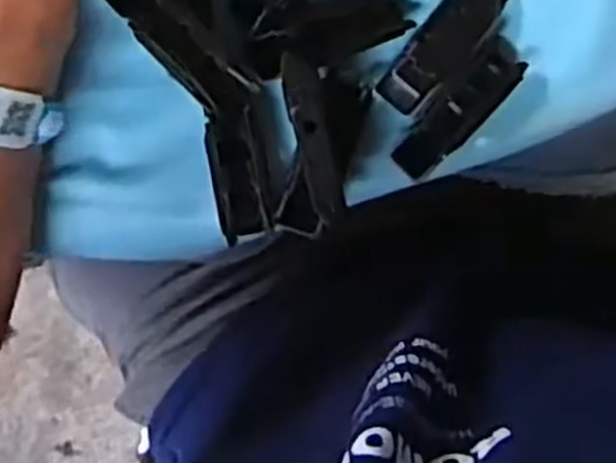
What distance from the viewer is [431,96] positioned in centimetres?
36.3

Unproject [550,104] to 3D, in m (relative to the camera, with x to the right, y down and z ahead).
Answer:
(0.103, -0.054, 0.372)

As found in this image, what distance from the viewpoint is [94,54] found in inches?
14.42

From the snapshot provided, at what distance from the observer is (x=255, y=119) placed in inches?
14.29

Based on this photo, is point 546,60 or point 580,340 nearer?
point 546,60

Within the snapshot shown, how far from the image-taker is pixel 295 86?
0.339m

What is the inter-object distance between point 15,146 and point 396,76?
0.145 meters

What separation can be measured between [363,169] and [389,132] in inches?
0.76

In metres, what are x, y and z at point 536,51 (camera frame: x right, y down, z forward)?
(0.097, -0.076, 0.368)

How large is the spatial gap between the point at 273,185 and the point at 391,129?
2.13 inches

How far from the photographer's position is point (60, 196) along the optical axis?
37.8 centimetres

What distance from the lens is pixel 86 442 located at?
1.284 meters

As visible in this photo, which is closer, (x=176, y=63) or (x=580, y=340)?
(x=176, y=63)

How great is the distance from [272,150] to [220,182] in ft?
0.079

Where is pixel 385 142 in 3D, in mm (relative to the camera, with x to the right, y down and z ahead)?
(33, -38, 374)

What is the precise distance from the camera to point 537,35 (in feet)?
1.204

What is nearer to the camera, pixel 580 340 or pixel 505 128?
pixel 505 128

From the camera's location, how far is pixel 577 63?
0.369m

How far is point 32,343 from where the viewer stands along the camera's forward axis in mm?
1243

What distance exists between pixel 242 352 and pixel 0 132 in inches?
11.49

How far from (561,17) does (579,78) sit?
27 millimetres
